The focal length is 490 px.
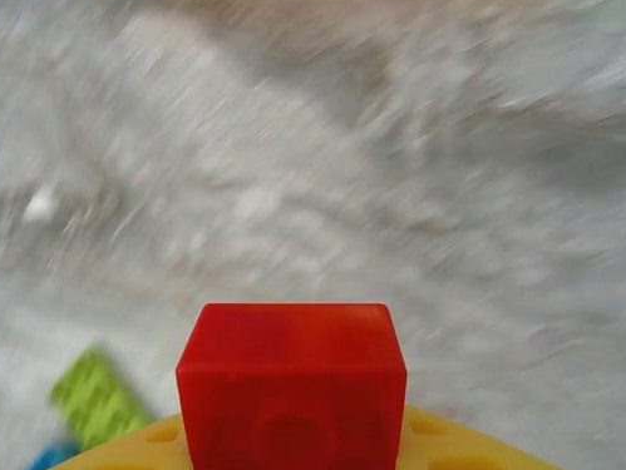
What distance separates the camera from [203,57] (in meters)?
0.274

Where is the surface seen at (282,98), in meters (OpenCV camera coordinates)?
(-0.016, -0.070, 0.254)

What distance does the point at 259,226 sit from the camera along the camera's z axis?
23.9cm

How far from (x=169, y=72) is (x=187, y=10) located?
0.040 m

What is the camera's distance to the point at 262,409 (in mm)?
64

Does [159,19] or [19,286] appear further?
[159,19]

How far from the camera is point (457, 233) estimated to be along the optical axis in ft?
0.709

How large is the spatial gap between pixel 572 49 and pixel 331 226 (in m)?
0.133

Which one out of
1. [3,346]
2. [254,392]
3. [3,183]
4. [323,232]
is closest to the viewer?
[254,392]

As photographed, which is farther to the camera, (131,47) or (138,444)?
(131,47)

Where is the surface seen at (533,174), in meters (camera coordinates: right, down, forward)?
(0.094, -0.026, 0.215)

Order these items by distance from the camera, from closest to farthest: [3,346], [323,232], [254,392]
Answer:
[254,392]
[323,232]
[3,346]

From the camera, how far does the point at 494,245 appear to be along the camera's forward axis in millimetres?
211

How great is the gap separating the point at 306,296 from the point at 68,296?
0.431 feet

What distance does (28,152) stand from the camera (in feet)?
0.940

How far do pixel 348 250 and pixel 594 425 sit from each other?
11.7cm

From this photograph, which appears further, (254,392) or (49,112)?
(49,112)

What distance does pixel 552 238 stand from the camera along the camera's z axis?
8.13 inches

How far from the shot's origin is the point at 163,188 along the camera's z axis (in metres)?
0.257

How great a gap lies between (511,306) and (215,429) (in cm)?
16.7

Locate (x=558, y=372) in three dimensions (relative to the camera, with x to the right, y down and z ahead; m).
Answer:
(0.095, 0.054, 0.193)

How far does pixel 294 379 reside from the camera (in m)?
0.063

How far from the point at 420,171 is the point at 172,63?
0.155m
